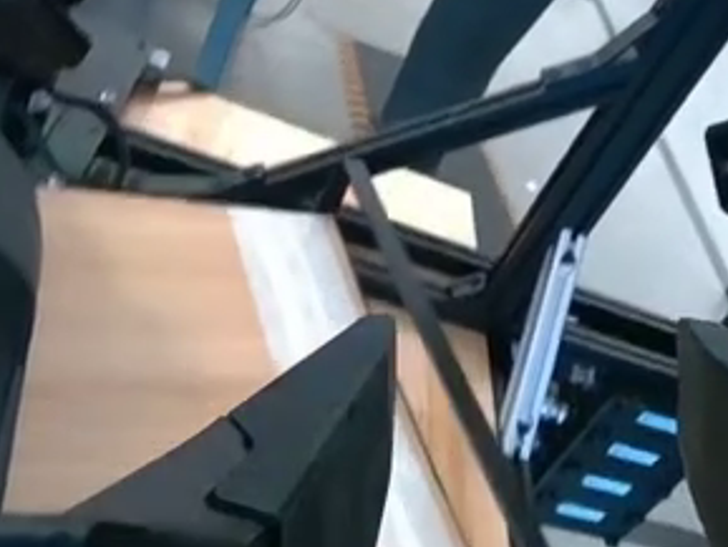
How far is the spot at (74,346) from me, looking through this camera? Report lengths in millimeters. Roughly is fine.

297

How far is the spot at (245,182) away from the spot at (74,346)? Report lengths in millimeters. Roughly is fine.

247

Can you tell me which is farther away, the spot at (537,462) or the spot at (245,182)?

spot at (537,462)

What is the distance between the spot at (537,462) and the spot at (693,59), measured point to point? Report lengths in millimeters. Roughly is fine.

347

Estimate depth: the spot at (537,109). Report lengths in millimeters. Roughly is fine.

489

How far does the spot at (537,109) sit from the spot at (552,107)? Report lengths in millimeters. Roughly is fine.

9

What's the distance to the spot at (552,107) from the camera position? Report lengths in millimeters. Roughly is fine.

486

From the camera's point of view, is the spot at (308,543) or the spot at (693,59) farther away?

spot at (693,59)

